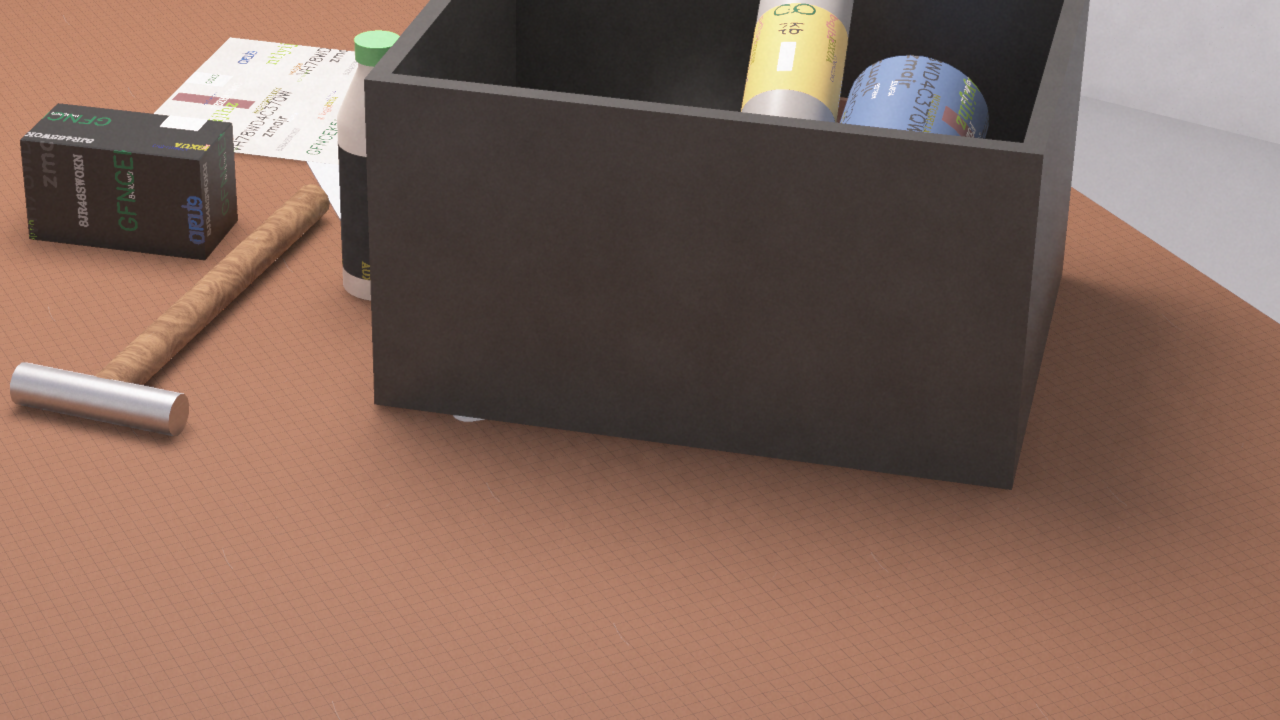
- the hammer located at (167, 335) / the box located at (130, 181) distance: 0.17m
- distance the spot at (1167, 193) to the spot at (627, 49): 2.51m
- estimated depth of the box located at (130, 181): 1.92m
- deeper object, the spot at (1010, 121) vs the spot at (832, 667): The spot at (1010, 121)
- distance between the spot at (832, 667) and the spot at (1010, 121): 0.51m
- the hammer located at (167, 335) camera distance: 1.79m
